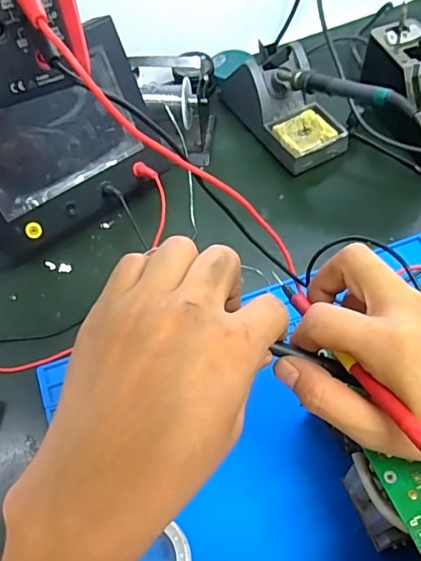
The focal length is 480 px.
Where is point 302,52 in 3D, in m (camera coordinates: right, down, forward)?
(0.110, -0.261, 0.620)

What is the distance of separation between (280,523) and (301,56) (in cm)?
52.5

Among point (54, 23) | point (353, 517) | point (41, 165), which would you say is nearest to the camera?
point (54, 23)

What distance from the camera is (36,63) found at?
0.284 m

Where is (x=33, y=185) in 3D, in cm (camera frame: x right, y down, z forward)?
(-17.4, -8.8, 51.0)

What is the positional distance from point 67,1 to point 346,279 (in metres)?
0.200

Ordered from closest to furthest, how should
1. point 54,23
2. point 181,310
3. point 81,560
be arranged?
point 81,560 < point 181,310 < point 54,23

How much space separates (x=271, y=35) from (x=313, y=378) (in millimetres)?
659

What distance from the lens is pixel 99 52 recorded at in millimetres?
512

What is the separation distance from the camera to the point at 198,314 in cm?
19.6

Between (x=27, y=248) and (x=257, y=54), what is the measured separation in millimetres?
438

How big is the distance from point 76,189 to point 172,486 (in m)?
0.419

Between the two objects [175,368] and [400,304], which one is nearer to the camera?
[175,368]

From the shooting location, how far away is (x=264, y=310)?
217 mm

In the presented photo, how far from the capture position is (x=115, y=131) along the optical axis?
541mm

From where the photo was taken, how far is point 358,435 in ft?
0.773

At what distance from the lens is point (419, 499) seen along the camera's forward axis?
10.26 inches

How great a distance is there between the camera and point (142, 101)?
552 mm

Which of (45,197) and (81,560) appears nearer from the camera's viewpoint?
(81,560)

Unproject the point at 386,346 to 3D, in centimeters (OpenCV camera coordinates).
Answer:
(8.5, 3.2, 22.5)

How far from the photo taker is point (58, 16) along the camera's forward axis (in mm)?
273

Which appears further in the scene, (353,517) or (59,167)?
(59,167)

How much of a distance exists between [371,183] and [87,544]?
0.594m
